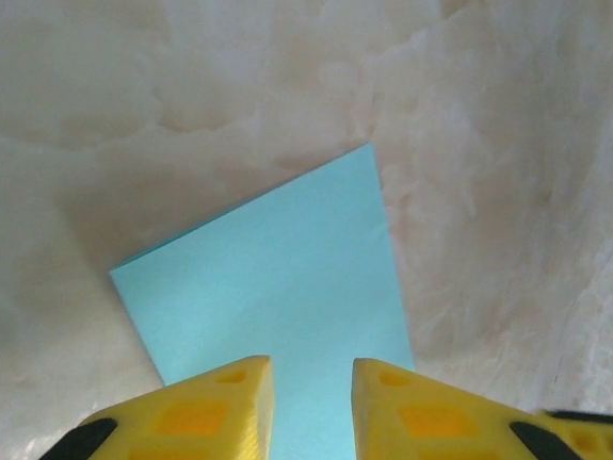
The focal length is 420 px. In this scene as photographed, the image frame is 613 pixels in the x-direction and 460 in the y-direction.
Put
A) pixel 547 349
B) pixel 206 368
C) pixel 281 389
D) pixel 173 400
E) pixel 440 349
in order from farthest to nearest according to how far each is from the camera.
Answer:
1. pixel 547 349
2. pixel 440 349
3. pixel 281 389
4. pixel 206 368
5. pixel 173 400

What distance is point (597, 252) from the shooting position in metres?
0.326

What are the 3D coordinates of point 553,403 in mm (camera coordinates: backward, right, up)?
(-324, 193, -135)

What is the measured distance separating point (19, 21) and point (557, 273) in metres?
0.311

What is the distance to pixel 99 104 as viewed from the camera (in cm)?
9.8

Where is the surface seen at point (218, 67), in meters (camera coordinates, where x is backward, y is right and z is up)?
(-0.114, -0.024, 0.045)

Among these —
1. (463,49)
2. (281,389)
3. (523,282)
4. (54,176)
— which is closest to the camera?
(54,176)

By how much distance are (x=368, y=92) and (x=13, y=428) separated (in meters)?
0.142

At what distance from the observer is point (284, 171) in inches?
5.24

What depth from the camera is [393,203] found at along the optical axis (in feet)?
0.550

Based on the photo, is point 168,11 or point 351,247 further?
point 351,247

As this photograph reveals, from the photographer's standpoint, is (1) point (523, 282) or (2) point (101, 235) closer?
(2) point (101, 235)

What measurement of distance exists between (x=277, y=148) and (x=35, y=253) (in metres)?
0.070

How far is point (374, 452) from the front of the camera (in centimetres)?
6.7

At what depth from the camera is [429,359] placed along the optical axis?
20.3 cm

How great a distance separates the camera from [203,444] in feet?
0.193

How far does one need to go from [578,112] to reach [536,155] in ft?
0.189

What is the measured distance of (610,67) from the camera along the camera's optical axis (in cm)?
28.0

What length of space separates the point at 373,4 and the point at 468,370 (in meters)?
0.190

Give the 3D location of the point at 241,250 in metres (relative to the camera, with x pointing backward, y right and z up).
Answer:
(-0.128, -0.020, -0.006)

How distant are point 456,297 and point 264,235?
0.121 m

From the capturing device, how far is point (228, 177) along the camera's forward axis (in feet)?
0.400

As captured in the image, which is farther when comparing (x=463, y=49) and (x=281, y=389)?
(x=463, y=49)
